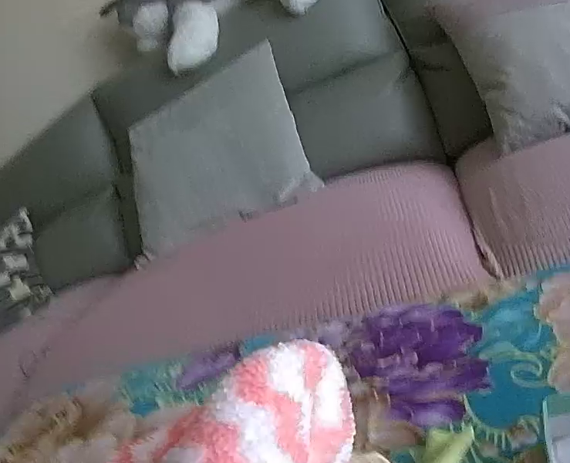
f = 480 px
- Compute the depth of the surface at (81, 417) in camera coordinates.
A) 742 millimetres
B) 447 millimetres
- B
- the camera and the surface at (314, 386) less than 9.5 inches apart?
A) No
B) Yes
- B
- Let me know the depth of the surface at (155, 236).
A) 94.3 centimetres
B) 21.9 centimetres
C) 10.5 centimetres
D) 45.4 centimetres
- A
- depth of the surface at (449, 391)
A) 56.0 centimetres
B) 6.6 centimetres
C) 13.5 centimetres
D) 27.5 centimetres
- D
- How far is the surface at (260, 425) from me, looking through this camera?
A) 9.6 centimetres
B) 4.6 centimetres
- A
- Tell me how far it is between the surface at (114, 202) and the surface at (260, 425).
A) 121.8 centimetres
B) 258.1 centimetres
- A
